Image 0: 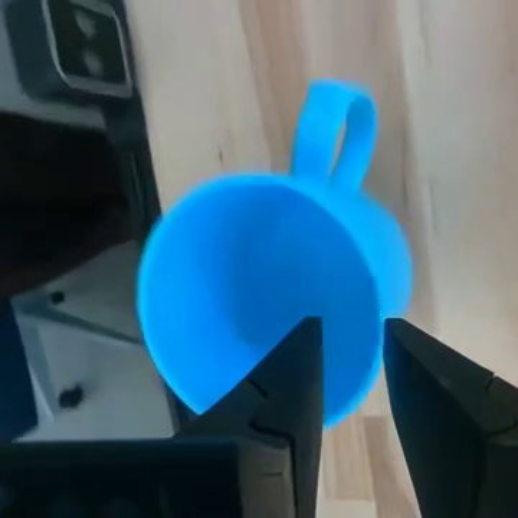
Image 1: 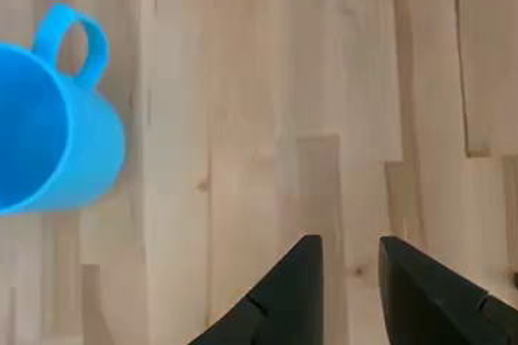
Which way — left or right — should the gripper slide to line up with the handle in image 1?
Left
